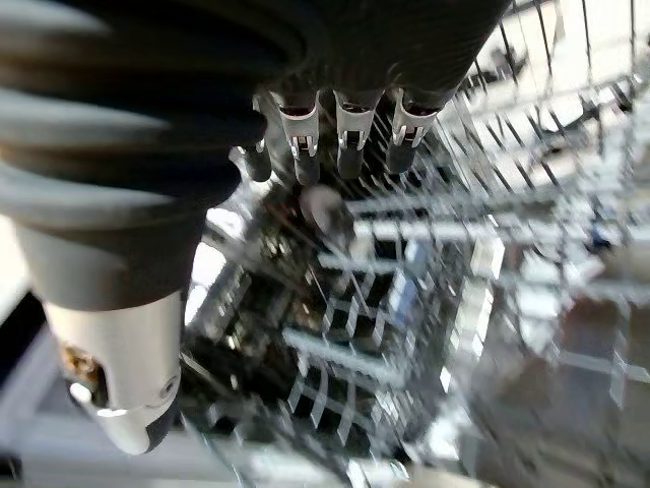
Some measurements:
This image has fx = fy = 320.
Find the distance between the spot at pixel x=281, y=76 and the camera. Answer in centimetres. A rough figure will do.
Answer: It's roughly 7 centimetres from the lens.
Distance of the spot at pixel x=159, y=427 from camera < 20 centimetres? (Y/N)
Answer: Y
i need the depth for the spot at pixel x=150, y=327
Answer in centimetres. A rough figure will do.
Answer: Close to 10 centimetres.
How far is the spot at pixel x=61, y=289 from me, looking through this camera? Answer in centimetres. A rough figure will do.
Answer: Depth: 7 centimetres.
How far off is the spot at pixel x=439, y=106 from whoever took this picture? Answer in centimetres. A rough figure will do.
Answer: The camera is 11 centimetres from the spot at pixel x=439, y=106.
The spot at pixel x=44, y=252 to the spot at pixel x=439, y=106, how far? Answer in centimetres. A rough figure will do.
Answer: About 12 centimetres apart.
